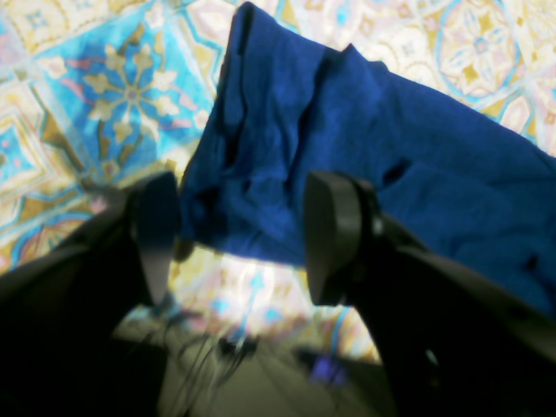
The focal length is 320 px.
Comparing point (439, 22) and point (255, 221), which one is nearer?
point (255, 221)

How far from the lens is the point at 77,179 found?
197 mm

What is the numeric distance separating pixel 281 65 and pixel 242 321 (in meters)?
0.190

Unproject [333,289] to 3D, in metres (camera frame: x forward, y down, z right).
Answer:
(0.094, 0.024, 0.016)

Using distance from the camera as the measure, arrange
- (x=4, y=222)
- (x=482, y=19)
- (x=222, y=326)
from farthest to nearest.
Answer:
(x=482, y=19), (x=222, y=326), (x=4, y=222)

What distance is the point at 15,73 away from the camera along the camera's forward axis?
17.9cm

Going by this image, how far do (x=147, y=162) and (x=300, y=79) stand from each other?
0.392ft

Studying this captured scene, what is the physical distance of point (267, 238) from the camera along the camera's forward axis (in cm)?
23.1

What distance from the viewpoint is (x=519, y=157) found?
29.0 centimetres

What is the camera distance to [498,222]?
274 mm

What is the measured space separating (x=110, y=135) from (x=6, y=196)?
7.7 cm

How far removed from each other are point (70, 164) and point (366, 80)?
20.1 centimetres

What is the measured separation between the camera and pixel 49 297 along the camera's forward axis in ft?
0.197

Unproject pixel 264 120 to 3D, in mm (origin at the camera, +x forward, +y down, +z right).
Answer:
(216, -60, -10)

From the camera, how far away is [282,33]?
21.3cm

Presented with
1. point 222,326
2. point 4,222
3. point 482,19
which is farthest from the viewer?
point 482,19

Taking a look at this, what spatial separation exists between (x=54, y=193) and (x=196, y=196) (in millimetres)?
93

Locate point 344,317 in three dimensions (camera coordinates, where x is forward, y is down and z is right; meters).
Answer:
(0.275, 0.094, 0.056)

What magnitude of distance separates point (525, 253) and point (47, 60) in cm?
39.3

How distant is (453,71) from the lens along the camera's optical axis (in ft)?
0.898

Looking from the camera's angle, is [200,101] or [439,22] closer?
[200,101]

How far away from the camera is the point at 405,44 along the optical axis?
0.845ft

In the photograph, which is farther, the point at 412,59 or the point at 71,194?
the point at 412,59
